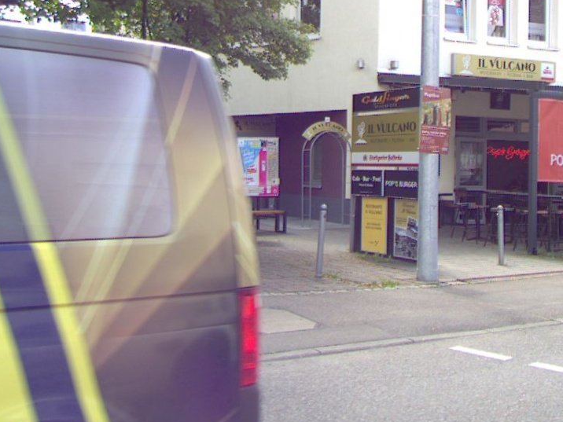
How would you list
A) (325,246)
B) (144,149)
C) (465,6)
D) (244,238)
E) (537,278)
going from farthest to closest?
(465,6), (537,278), (325,246), (244,238), (144,149)

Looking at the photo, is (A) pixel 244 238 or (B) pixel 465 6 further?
(B) pixel 465 6

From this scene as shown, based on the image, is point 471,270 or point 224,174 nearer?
point 224,174

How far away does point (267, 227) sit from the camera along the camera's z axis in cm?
268

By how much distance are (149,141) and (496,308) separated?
6.47 metres

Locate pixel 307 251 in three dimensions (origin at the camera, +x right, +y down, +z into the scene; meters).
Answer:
(0.09, 0.14, 2.74)

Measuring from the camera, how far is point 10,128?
86.1 inches

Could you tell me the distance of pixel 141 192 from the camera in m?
2.41

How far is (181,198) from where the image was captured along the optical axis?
2484mm

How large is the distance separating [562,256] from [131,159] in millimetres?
10982

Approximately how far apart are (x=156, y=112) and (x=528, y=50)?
1863 centimetres

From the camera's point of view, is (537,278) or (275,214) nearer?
(275,214)

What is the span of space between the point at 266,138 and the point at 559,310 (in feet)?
21.0

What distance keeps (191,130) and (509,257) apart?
34.1 feet

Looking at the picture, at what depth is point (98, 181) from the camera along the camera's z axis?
7.67 ft

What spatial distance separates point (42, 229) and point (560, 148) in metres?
12.7

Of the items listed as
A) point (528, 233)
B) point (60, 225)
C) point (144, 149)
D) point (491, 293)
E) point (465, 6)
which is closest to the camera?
point (60, 225)

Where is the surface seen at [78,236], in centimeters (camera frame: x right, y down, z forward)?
(-60, 7, 227)

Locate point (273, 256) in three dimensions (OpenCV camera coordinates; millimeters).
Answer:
(-32, 147, 2646)

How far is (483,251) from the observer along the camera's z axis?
12.8 meters

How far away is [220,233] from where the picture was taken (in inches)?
101

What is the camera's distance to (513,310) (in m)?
8.25

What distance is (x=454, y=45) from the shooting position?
1863 centimetres
